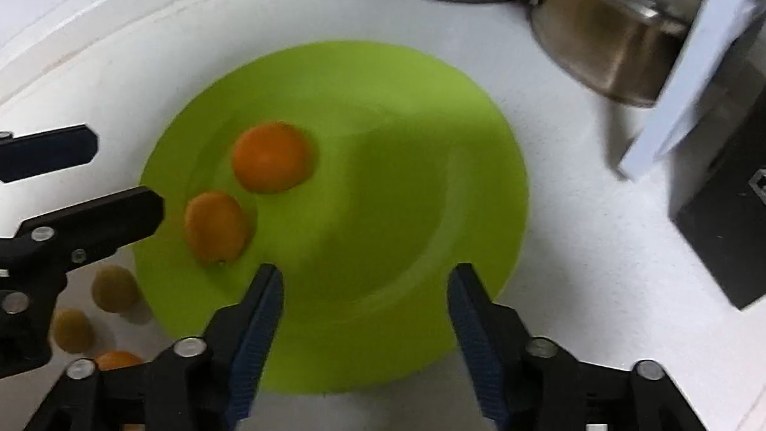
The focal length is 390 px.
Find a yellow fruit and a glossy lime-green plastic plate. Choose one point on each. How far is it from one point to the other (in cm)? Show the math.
Yellow fruit: pixel (273, 157), depth ~ 20.1 cm
Glossy lime-green plastic plate: pixel (414, 189), depth ~ 20.9 cm
Gap in the image plane ~ 7.6 cm
Depth gap = 20.9 - 20.1 = 0.8 cm
Total distance = sqrt(gap in the image plane**2 + depth gap**2) = sqrt(7.6**2 + 0.8**2) = 7.6 cm
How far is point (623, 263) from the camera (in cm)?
17.5
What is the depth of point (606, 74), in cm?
23.1
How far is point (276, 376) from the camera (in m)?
0.15
